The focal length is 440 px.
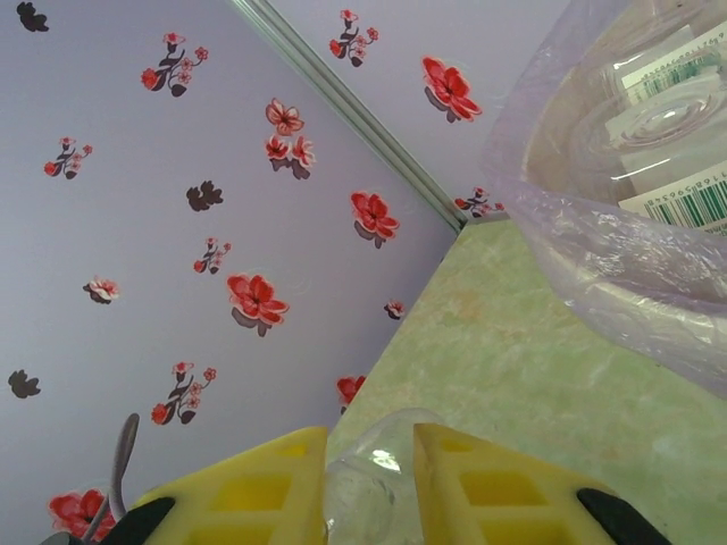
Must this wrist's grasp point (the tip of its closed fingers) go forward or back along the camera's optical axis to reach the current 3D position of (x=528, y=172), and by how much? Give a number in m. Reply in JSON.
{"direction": "forward", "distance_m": 0.084}

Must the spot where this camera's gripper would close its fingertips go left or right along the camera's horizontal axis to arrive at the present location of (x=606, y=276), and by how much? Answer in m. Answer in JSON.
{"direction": "right", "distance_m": 0.063}

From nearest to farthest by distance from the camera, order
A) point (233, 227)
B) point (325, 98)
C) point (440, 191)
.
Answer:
point (233, 227), point (325, 98), point (440, 191)

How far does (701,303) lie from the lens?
96mm

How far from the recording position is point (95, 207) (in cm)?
65.0

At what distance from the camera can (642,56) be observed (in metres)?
0.199

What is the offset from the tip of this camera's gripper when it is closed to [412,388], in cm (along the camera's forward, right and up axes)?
(56.0, 6.6, -13.4)

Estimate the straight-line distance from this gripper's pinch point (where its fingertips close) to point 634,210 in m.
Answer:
0.108

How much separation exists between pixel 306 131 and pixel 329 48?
0.468ft

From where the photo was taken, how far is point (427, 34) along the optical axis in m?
0.606

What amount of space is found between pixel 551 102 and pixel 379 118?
655mm

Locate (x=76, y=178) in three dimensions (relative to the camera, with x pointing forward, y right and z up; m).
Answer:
(0.639, -0.423, 0.138)

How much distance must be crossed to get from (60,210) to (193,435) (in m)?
0.395

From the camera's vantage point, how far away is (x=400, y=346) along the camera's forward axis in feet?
2.465

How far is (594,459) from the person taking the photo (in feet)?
1.294

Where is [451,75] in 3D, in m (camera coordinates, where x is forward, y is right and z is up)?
(0.639, 0.123, 0.287)

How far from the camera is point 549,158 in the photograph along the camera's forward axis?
0.607 ft

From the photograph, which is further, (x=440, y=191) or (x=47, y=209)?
(x=440, y=191)

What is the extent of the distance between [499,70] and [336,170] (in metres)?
0.341

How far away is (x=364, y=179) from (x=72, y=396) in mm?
593

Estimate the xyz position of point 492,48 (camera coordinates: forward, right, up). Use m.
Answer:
(0.565, 0.162, 0.290)

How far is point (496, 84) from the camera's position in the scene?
60.6 cm

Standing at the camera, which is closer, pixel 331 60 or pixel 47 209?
pixel 47 209

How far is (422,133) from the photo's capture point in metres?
0.784

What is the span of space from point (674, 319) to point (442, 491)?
7.4cm

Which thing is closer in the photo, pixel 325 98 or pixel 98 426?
pixel 98 426

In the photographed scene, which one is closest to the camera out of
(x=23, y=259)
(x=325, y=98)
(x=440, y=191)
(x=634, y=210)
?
(x=634, y=210)
